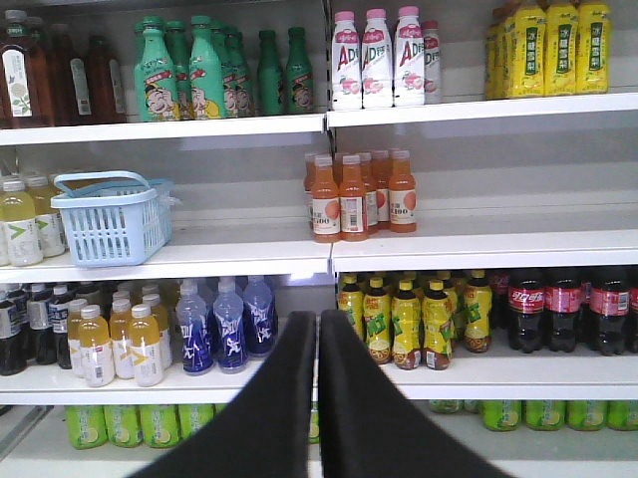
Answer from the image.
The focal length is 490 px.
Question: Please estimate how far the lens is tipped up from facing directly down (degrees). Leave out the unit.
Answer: 72

